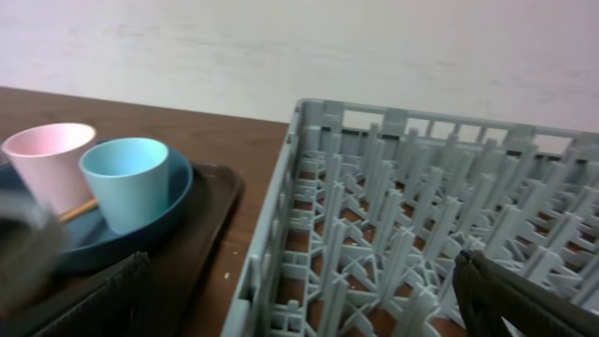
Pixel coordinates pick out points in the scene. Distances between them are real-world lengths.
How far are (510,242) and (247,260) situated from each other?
1.038ft

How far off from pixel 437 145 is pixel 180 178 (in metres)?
0.355

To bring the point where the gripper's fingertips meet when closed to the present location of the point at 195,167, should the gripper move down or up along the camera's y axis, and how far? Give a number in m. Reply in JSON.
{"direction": "up", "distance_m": 0.035}

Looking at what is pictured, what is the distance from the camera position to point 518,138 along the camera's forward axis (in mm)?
425

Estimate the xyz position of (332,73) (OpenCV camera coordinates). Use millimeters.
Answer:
(67, -174, 564)

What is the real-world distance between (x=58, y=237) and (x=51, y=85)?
0.683 metres

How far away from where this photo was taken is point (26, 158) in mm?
276

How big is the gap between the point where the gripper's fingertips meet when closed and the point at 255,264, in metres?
0.097

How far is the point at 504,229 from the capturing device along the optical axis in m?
0.286

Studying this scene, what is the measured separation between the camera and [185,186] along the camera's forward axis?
1.128 ft

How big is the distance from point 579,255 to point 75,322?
45.1 cm

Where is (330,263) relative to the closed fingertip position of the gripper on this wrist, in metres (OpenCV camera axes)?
(0.029, 0.047, 0.163)

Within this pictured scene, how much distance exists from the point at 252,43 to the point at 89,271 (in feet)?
1.447

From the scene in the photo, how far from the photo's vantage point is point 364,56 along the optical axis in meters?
0.544

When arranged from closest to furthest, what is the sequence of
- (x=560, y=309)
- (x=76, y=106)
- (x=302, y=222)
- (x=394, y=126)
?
(x=560, y=309) → (x=302, y=222) → (x=394, y=126) → (x=76, y=106)

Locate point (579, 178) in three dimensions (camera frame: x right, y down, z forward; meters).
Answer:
(0.414, 0.016, 0.439)

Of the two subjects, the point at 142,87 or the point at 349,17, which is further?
the point at 142,87

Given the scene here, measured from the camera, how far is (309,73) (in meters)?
0.569

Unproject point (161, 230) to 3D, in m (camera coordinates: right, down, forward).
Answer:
(-0.133, 0.063, 0.297)

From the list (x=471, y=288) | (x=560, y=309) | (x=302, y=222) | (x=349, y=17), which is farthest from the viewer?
(x=349, y=17)

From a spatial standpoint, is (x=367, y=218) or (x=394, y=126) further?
(x=394, y=126)

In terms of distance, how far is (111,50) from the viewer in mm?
592

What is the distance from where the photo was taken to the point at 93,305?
0.227 feet

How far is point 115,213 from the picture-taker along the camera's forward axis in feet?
0.953

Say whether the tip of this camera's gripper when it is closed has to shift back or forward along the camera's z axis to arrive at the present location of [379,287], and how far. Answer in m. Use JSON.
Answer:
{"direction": "forward", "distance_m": 0.173}

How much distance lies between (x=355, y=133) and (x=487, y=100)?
0.933 ft

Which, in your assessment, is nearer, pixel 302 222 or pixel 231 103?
pixel 302 222
